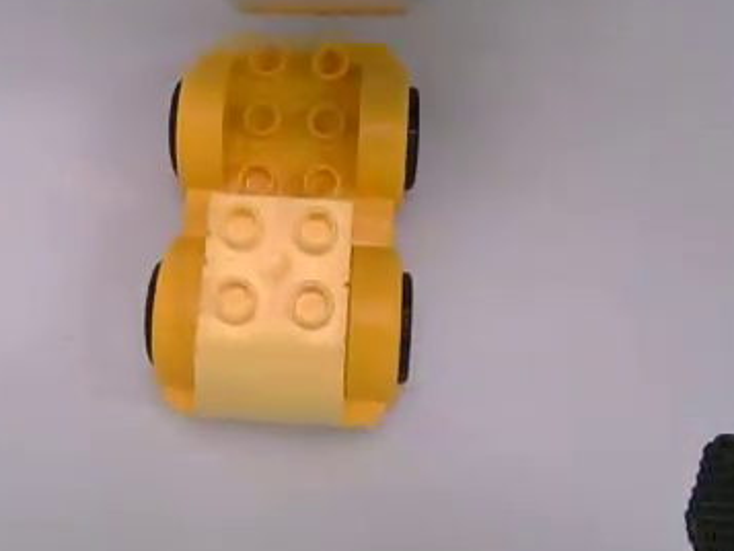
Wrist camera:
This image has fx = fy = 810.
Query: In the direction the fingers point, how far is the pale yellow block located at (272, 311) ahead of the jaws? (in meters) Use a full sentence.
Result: The approach-axis offset between the TCP and the pale yellow block located at (272, 311) is 0.070 meters.
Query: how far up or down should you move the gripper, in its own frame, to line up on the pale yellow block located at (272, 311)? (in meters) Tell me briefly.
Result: It's 0.023 meters down in the gripper's frame.
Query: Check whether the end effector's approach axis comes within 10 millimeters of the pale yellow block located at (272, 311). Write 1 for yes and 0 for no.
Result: 0
